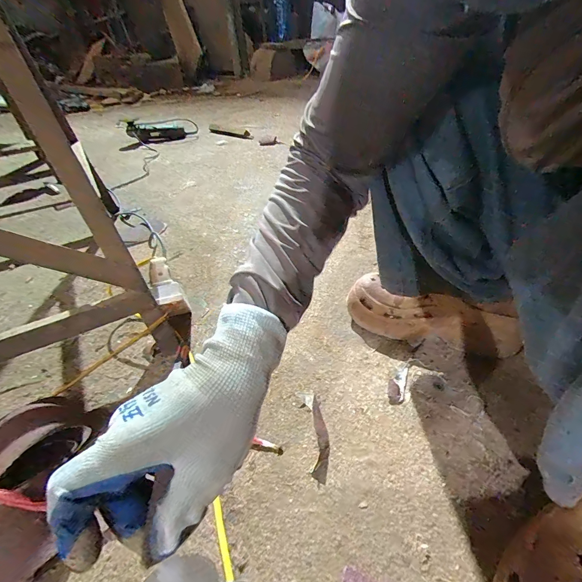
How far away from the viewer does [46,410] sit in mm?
428

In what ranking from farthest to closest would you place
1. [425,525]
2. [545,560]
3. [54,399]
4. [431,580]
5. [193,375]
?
[54,399], [425,525], [431,580], [545,560], [193,375]

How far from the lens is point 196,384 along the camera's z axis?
0.676 ft

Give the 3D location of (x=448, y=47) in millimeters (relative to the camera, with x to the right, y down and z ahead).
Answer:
(116, -178, 248)

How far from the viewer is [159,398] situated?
20.1 centimetres

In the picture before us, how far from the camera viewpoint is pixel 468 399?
0.453 metres

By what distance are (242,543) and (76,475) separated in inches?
9.06

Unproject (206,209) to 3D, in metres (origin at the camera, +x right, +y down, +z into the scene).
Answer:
(-0.249, -0.238, 0.999)

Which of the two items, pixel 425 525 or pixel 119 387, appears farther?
pixel 119 387

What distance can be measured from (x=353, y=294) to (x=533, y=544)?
0.362 m

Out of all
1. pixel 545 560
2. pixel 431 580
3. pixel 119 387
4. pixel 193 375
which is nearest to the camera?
pixel 193 375

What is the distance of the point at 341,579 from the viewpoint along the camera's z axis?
1.030 feet

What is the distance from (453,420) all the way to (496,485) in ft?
0.263

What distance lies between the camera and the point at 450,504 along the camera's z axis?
35.7cm

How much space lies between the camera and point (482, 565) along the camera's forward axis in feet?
1.035

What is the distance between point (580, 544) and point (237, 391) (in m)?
0.298

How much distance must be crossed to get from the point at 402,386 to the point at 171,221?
0.728m

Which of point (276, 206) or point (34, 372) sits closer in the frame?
point (276, 206)

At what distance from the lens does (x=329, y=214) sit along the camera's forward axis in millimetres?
299

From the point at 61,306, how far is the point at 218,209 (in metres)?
0.505

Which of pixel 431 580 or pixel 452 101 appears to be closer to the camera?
pixel 452 101

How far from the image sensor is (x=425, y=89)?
273 millimetres

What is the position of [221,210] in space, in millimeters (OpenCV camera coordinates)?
(-208, -241, 1015)
